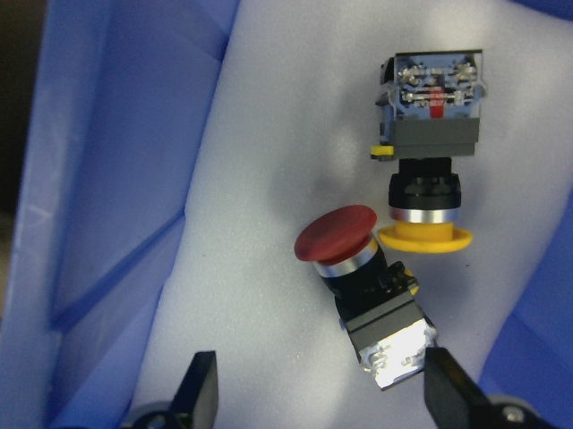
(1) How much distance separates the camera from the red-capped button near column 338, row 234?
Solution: 17.3 cm
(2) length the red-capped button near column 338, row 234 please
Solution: 3.9 cm
